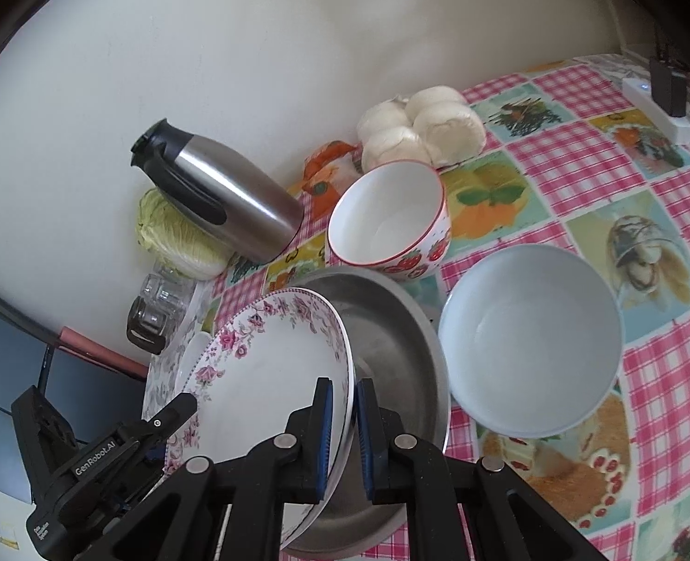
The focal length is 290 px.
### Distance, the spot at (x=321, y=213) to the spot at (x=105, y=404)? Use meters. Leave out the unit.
1.454

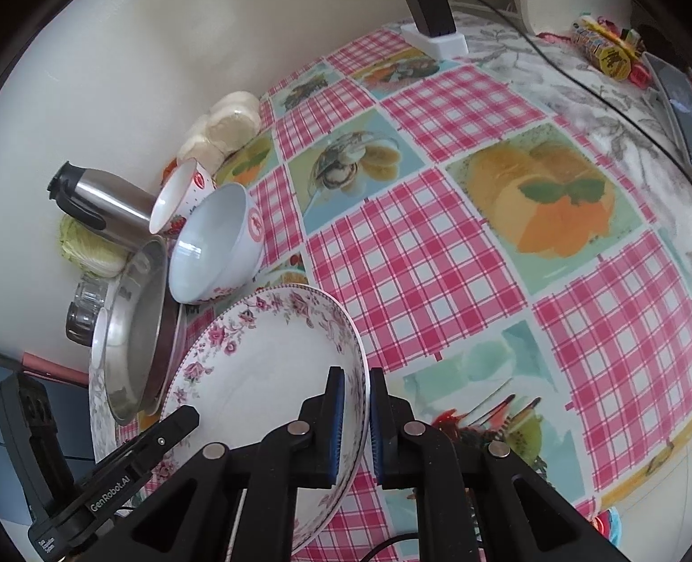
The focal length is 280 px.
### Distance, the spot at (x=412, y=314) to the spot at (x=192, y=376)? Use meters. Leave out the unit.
0.177

